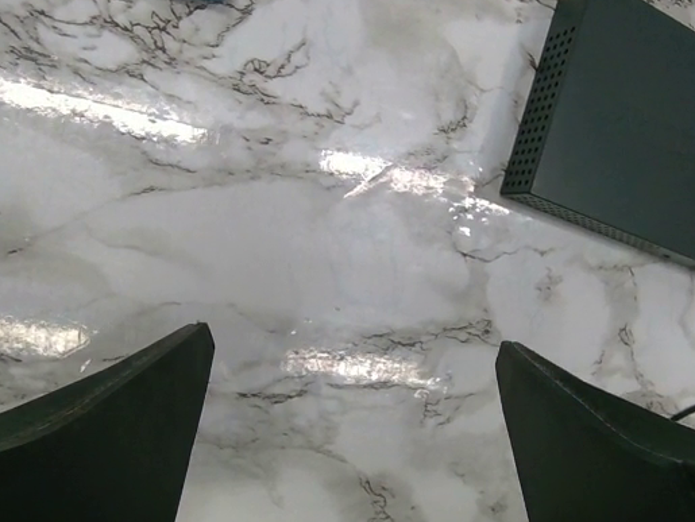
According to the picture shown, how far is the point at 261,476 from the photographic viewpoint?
0.234 metres

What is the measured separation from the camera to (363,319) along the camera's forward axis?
0.786 ft

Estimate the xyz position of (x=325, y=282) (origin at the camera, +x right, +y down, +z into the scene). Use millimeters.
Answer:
(-9, 10, 233)

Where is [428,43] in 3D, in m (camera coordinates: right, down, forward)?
(0.036, -0.095, 0.236)

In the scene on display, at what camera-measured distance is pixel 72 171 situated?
0.665 ft

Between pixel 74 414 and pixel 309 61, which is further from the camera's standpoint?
pixel 309 61

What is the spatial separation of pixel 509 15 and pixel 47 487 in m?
0.252

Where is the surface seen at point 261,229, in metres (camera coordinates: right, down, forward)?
(-0.036, -0.013, 0.224)

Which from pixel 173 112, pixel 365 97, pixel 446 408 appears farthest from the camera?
pixel 446 408

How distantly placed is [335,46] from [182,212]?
0.093 metres

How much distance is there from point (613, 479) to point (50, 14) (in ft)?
0.735

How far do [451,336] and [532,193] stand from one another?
77 mm

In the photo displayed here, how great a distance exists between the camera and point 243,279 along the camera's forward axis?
22.3 centimetres

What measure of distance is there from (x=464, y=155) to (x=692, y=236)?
12.5 cm

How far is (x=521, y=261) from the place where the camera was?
0.259 m

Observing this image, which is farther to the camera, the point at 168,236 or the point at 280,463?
the point at 280,463

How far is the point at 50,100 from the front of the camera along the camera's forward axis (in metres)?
0.199

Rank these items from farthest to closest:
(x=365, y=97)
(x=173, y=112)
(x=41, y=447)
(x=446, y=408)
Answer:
1. (x=446, y=408)
2. (x=365, y=97)
3. (x=173, y=112)
4. (x=41, y=447)

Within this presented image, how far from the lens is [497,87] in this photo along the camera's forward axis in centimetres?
24.7

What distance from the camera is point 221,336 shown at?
0.223 m

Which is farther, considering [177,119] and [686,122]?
[686,122]

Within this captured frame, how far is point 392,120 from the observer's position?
234 mm

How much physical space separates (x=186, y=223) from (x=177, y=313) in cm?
3.7
